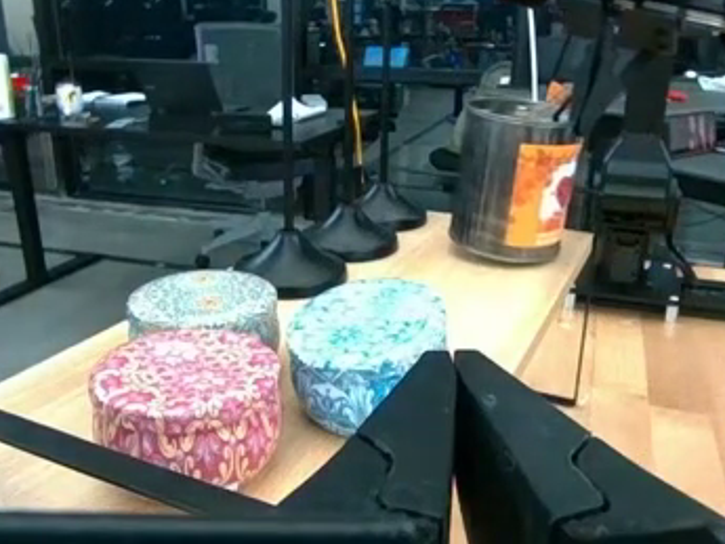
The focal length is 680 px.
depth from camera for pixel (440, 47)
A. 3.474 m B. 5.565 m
A
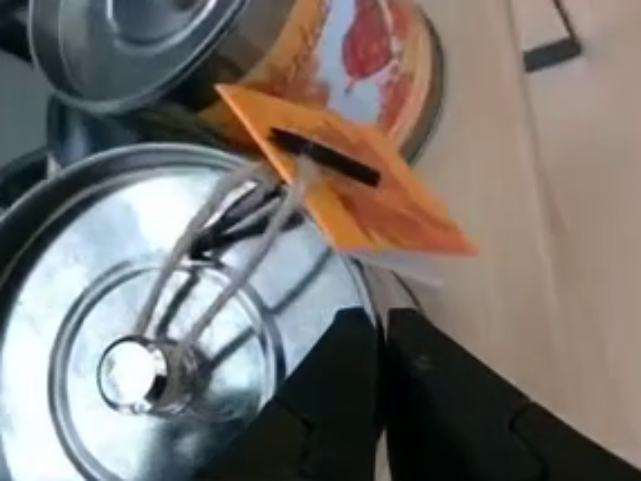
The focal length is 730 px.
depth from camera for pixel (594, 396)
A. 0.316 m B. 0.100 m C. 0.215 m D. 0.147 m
A
